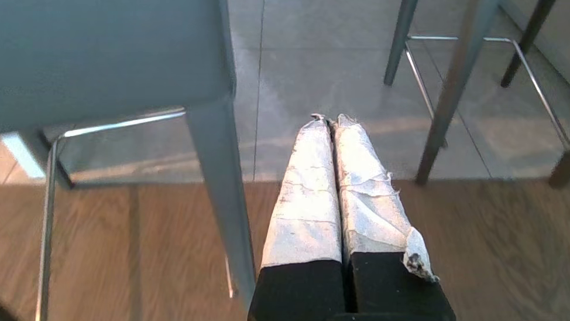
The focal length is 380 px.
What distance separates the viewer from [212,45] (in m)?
0.283

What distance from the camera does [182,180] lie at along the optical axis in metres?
0.924

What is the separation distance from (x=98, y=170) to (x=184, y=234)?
296 mm

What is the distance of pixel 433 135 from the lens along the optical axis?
0.809 metres

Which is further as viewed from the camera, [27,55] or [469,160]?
[469,160]

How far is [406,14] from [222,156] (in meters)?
0.834

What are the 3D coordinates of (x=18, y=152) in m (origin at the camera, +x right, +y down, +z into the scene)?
(-0.594, -0.019, 0.859)

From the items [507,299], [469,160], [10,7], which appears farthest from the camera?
[469,160]

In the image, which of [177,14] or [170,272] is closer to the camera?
[177,14]

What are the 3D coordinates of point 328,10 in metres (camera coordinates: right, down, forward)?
(0.175, -0.597, 1.495)

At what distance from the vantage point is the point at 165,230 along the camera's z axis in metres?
0.833

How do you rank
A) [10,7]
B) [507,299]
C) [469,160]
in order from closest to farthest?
[10,7] < [507,299] < [469,160]

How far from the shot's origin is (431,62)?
125.9 cm

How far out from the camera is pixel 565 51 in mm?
1125

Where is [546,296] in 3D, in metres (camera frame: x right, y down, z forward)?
(0.515, 0.267, 0.732)

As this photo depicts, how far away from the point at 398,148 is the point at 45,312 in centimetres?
82.7

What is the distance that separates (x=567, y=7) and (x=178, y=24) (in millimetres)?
1311

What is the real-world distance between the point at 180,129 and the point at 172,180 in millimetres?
181

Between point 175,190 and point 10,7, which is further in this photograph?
point 175,190

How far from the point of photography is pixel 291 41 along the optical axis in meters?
1.341

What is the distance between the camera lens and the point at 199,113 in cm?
33.6

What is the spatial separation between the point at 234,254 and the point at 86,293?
414mm

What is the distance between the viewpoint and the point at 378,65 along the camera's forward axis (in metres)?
1.248
